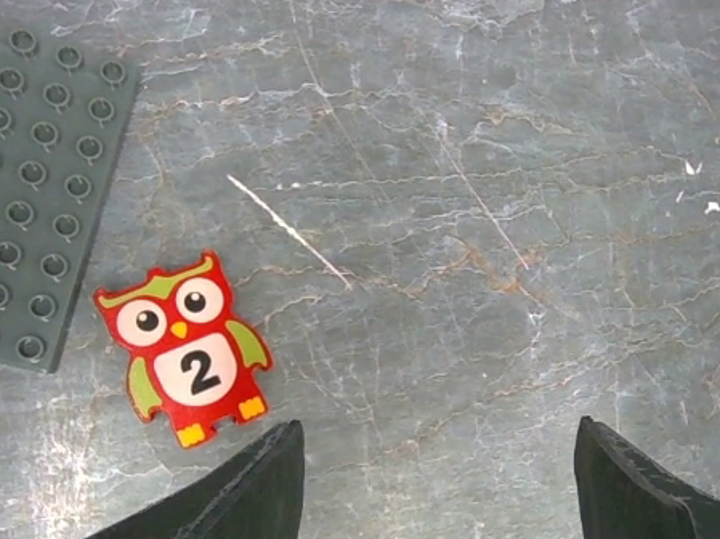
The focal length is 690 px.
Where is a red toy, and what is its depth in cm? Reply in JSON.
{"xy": [196, 350], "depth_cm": 26.9}
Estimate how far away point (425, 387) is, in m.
0.32
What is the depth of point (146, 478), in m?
0.28
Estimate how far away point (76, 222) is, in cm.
26.3
